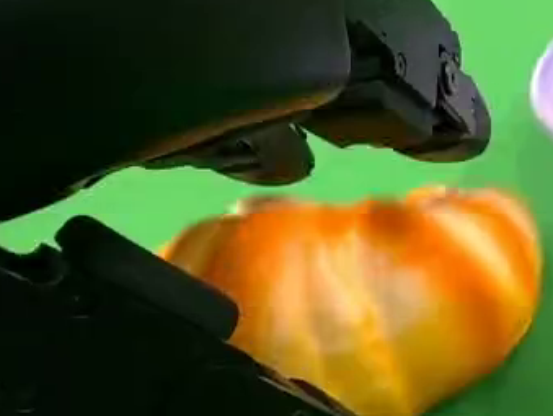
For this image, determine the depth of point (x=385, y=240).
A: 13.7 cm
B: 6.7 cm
A
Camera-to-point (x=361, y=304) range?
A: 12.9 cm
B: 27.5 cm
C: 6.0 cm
A
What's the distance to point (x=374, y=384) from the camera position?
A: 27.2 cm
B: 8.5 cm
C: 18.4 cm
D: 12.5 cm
D
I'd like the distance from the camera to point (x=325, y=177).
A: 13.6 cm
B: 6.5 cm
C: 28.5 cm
C
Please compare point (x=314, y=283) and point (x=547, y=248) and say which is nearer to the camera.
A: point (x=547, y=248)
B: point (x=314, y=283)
B
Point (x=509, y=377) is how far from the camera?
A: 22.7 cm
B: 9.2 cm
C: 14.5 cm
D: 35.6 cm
C
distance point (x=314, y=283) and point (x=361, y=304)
1.1 cm
